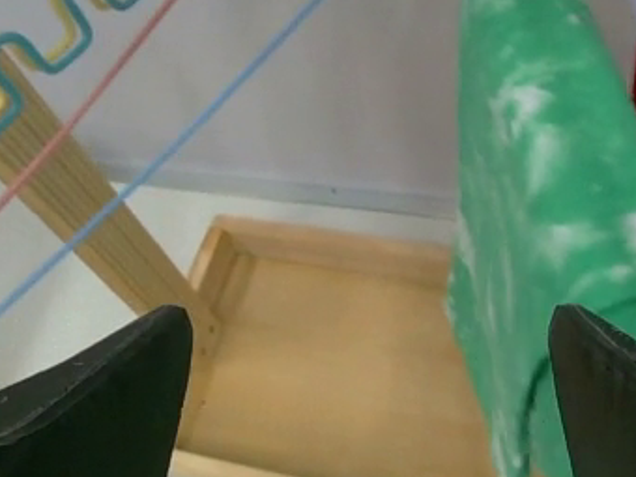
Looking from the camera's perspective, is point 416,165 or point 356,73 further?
point 416,165

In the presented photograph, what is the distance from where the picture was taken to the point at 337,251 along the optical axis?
689 mm

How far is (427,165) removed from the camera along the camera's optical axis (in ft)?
2.34

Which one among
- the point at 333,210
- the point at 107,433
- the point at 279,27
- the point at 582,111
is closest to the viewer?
the point at 107,433

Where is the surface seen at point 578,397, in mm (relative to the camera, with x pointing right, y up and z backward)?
(46, -28, -126)

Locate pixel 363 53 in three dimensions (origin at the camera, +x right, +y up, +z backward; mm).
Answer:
(39, 155, -610)

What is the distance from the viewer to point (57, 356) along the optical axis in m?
0.72

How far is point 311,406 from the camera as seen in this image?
2.102ft

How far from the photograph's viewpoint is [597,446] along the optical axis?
0.12 m

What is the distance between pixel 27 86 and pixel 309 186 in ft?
1.32

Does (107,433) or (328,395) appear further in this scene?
(328,395)

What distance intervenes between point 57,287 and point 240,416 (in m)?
0.25

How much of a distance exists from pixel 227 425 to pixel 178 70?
1.063ft

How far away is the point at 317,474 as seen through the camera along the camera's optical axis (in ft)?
2.00

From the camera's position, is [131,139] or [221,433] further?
[131,139]

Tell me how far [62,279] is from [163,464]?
0.68 m

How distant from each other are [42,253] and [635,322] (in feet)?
2.31

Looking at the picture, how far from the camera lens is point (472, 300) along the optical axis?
1.334 feet

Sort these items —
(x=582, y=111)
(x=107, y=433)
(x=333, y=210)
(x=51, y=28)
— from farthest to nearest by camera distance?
(x=333, y=210) → (x=51, y=28) → (x=582, y=111) → (x=107, y=433)

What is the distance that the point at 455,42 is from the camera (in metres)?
0.57

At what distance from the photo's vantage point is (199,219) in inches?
30.78

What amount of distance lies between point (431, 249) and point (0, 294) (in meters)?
0.45

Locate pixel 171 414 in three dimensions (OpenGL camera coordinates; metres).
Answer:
(-0.026, -0.032, -0.137)
